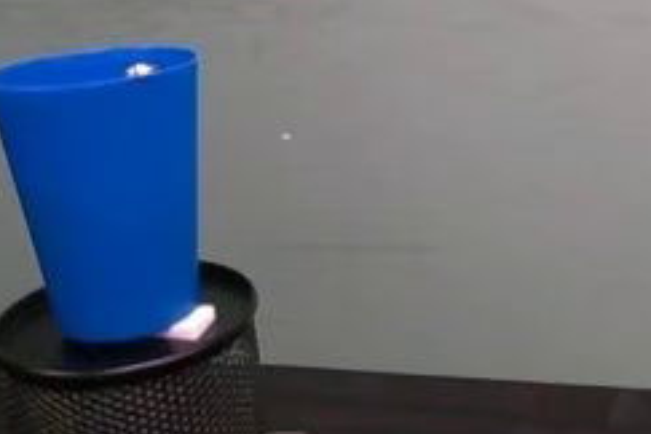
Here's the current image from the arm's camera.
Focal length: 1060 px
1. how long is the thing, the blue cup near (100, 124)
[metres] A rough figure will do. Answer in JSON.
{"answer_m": 0.09}
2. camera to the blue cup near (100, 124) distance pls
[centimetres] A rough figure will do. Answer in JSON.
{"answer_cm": 29}
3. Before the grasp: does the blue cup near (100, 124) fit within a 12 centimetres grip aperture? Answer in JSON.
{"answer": true}
